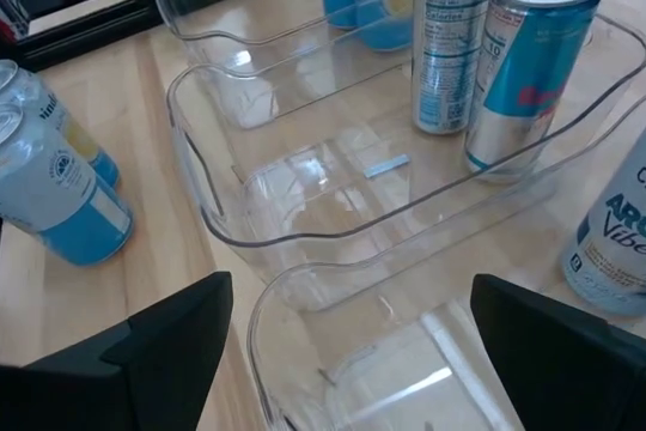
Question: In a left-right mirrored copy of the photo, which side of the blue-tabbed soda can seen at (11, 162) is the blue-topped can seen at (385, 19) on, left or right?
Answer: left

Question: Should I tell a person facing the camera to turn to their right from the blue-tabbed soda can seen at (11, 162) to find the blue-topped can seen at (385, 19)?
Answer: no

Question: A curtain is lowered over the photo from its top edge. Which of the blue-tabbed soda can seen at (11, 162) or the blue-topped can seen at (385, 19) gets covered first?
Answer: the blue-topped can

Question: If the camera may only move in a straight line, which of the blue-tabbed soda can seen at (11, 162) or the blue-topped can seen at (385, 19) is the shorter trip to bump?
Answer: the blue-tabbed soda can

